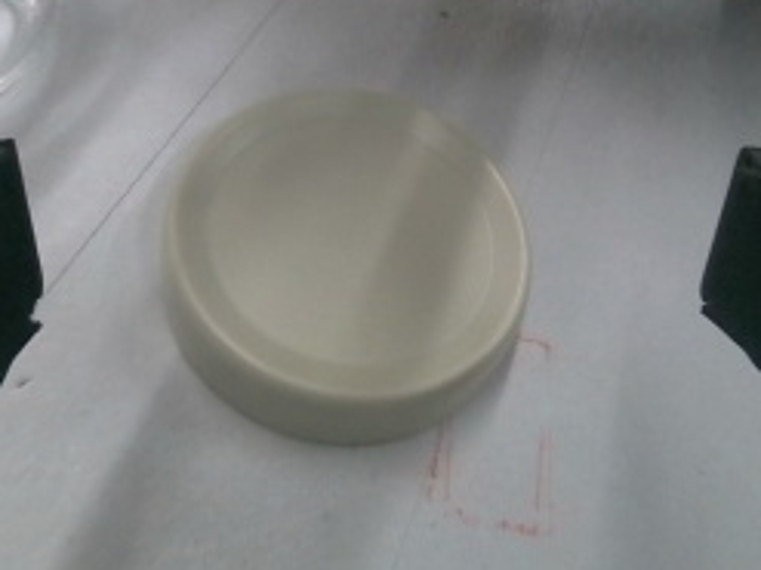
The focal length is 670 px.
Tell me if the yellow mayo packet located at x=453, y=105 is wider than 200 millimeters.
Not in this picture.
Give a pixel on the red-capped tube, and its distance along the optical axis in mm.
Not in view.
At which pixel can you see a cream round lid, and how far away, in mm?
x=346, y=260, 140 millimeters
